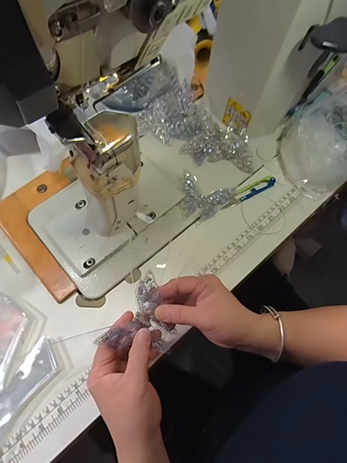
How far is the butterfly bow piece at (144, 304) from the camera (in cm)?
32.3
